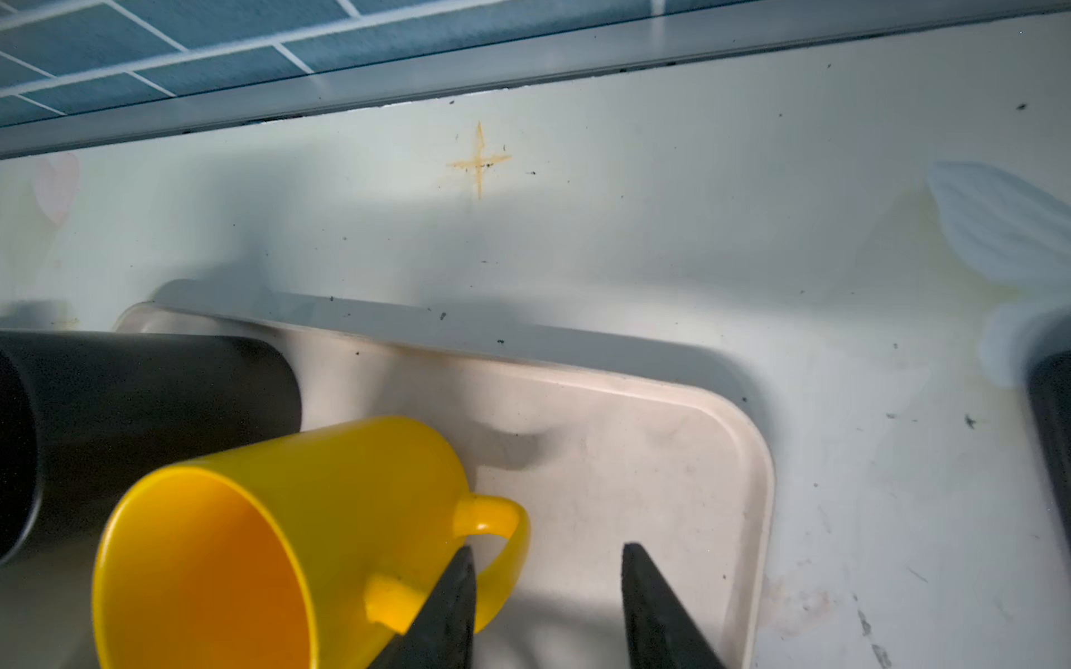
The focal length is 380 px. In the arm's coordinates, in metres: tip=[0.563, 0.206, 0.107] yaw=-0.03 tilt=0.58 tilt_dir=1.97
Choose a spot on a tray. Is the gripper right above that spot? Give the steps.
Tray: pixel (626, 458)
Spot straight below the gripper: (588, 476)
Error right in the picture ≈ 0.018 m
Error up in the picture ≈ 0.009 m
Picture right, in the arm's axes = (cos(yaw), sin(yaw)) = (cos(-0.03), sin(-0.03)) = (1.000, -0.030)
Picture up, in the arm's axes = (-sin(yaw), cos(yaw)) = (0.030, 1.000)
Move = error right × picture right + error up × picture up = 0.018 × (1.000, -0.030) + 0.009 × (0.030, 1.000) = (0.018, 0.008) m
Target = tip + move = (0.563, 0.206) + (0.018, 0.008) = (0.581, 0.214) m
Distance to move = √(0.018² + 0.008²) = 0.01970 m
Lined up (within 0.02 m)? 0.01970 < 0.02, so yes
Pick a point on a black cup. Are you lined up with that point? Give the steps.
Black cup: pixel (113, 405)
Spot straight below the gripper: (588, 476)
Error right in the picture ≈ -0.162 m
Error up in the picture ≈ 0.034 m
Picture right, in the arm's axes = (cos(yaw), sin(yaw)) = (cos(-0.03), sin(-0.03)) = (1.000, -0.030)
Picture up, in the arm's axes = (-sin(yaw), cos(yaw)) = (0.030, 1.000)
Move = error right × picture right + error up × picture up = -0.162 × (1.000, -0.030) + 0.034 × (0.030, 1.000) = (-0.161, 0.039) m
Target = tip + move = (0.563, 0.206) + (-0.161, 0.039) = (0.402, 0.245) m
Distance to move = √((-0.161)² + 0.039²) = 0.166 m
Lined up (within 0.02 m)? 0.166 ≥ 0.02, so no
